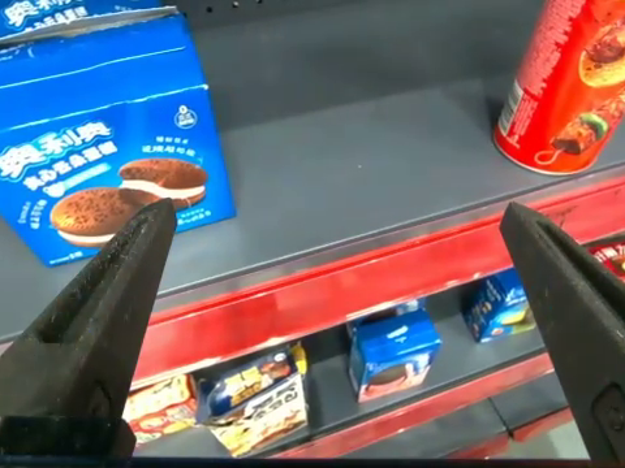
### closer one? the spot at pixel (292,73) / the spot at pixel (435,281)
Reply in plain English.
Of the two, the spot at pixel (292,73) and the spot at pixel (435,281), the one nearest the camera is the spot at pixel (435,281).

### For the spot at pixel (583,63) and the spot at pixel (365,72), whose distance to the camera is larger? Reply in plain English.
Looking at the spot at pixel (583,63) and the spot at pixel (365,72), the one further back is the spot at pixel (365,72).

### For the spot at pixel (95,287) and the spot at pixel (111,68), which is farther from the camera? Reply in plain English.
Comparing the spot at pixel (111,68) and the spot at pixel (95,287), the more distant object is the spot at pixel (111,68).

### Depth reading at the spot at pixel (17,183) in cm? Reply in plain English.
The spot at pixel (17,183) sits 19.0 cm from the camera.

